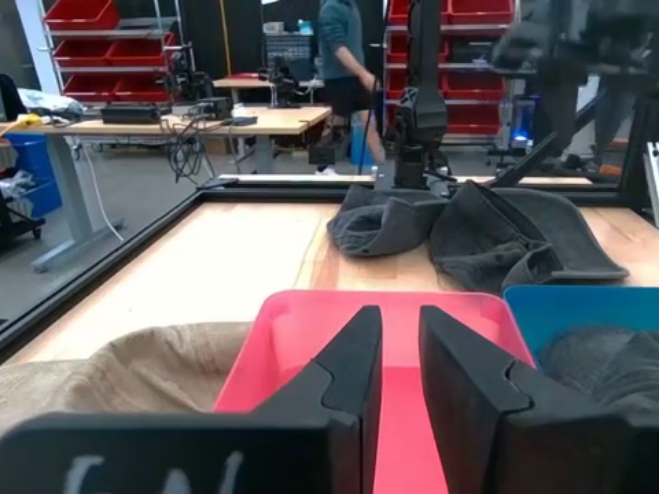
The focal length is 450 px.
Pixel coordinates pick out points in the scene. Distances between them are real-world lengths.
Euclidean the spot at x=471, y=379–the spot at x=69, y=309: 0.521 m
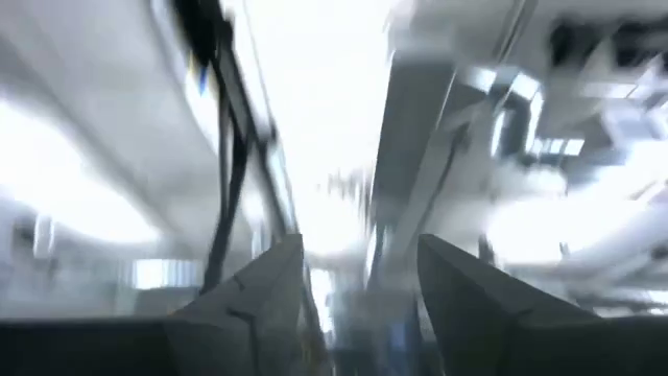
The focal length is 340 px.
Euclidean the spot at x=580, y=55–the spot at x=373, y=159: 1.482 m
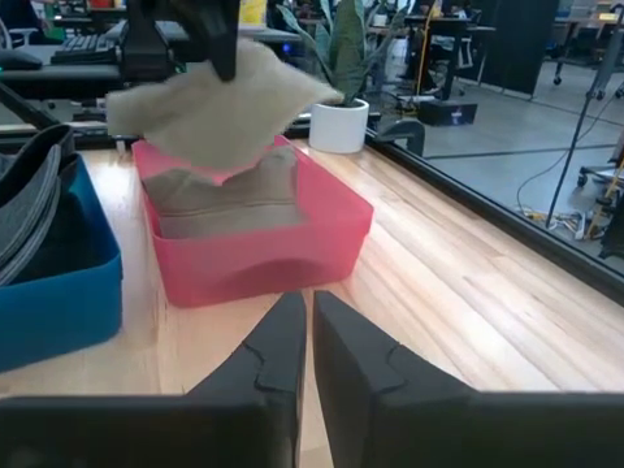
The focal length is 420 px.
Euclidean the spot at x=182, y=208–the spot at x=551, y=180: 3.136 m
